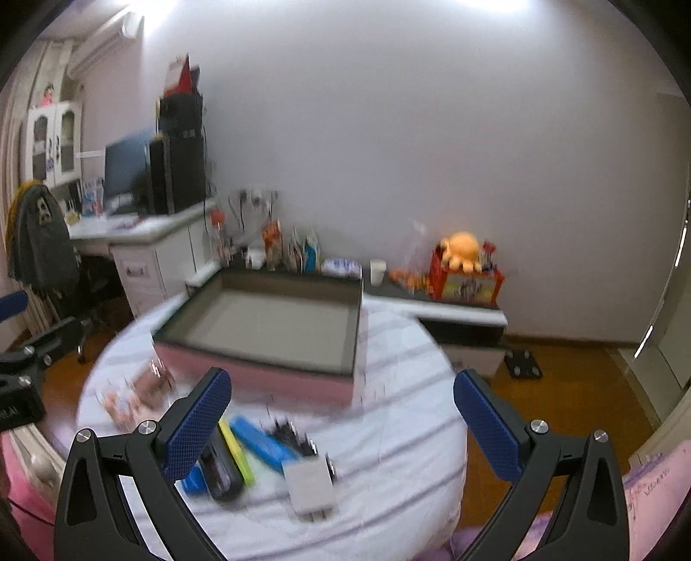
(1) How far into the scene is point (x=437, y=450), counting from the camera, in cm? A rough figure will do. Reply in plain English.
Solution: From the lens, point (x=437, y=450) is about 25 cm away.
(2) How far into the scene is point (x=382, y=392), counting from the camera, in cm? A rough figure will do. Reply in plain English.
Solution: From the lens, point (x=382, y=392) is about 33 cm away.
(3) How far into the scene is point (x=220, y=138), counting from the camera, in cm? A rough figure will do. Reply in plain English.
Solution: From the lens, point (x=220, y=138) is about 110 cm away.
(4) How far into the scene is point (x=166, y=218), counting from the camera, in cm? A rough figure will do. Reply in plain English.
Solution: From the lens, point (x=166, y=218) is about 95 cm away.
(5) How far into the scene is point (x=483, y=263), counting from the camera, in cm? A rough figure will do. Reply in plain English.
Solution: From the lens, point (x=483, y=263) is about 113 cm away.
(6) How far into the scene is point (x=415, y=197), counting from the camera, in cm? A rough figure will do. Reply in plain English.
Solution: From the lens, point (x=415, y=197) is about 115 cm away.
